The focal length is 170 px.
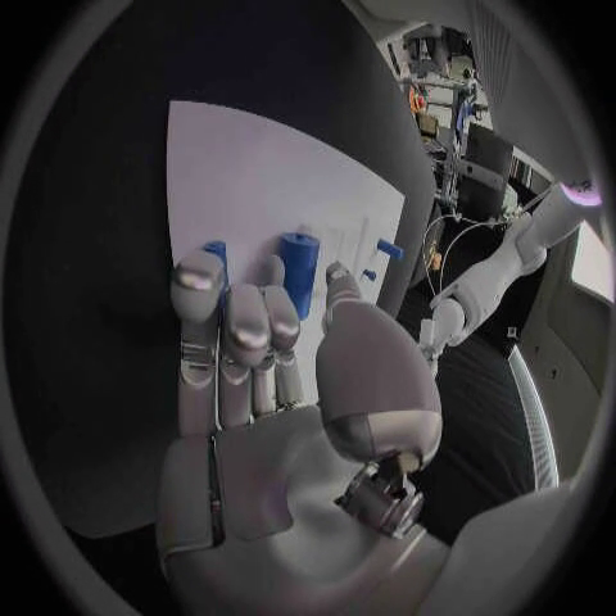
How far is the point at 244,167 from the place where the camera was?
101 mm

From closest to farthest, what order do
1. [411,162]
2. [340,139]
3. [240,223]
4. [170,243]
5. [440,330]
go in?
1. [170,243]
2. [240,223]
3. [340,139]
4. [411,162]
5. [440,330]

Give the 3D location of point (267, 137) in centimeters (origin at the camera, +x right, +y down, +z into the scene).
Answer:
(-2.6, -9.9, 10.2)

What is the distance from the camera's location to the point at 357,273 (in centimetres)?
25.7

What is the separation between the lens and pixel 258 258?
0.138 metres

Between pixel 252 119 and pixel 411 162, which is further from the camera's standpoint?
pixel 411 162

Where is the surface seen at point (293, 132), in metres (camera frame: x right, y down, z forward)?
(-0.008, -0.112, 0.112)

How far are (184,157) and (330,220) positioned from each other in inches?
5.68

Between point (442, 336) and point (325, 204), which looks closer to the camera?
point (325, 204)

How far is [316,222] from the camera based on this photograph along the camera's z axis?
0.165 metres

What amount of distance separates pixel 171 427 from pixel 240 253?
0.165 meters

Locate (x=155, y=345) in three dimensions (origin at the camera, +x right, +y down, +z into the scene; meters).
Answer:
(-0.113, 0.024, 0.102)

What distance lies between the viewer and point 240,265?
0.129 m

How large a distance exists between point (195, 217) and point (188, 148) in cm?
3.6

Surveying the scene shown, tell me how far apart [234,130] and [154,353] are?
14.2cm

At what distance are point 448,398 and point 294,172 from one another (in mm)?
1585

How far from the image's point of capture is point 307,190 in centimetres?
14.4

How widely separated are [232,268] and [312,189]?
0.092 metres

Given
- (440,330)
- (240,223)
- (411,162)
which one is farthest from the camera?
(440,330)

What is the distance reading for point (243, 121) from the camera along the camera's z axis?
8.6cm

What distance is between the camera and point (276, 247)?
146 mm

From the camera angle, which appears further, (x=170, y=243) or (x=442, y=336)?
(x=442, y=336)

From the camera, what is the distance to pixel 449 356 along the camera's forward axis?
55.49 inches
